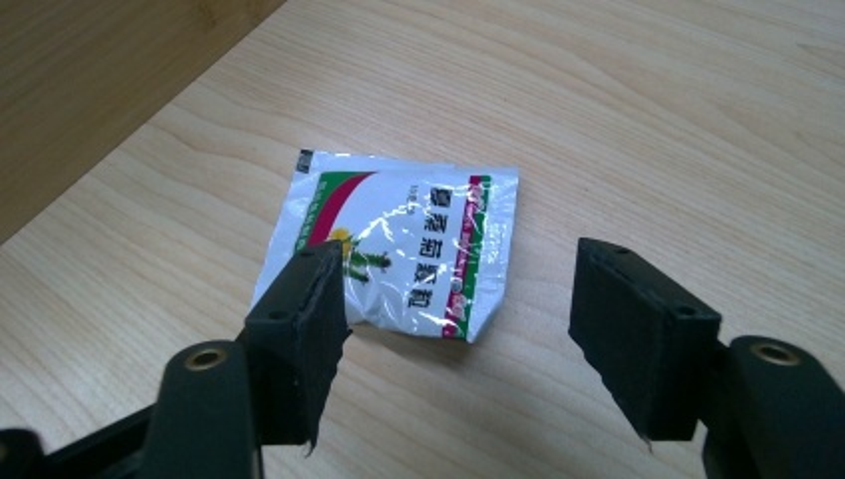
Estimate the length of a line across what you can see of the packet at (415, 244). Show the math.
True span: about 8.0 cm
Edge pixels: (277, 226), (506, 257)
Span in the image = sqrt((506 - 277)^2 + (257 - 226)^2) = 231 px
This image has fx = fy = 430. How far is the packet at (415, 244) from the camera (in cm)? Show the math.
Distance from the camera = focal length * true span / span in the image = 430 * 8.0 / 231 = 14.9 cm
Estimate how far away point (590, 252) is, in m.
0.090
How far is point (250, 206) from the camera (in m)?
0.161
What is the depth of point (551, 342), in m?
0.135
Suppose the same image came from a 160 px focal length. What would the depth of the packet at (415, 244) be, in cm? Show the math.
Distance from the camera = focal length * true span / span in the image = 160 * 8.0 / 231 = 5.5 cm
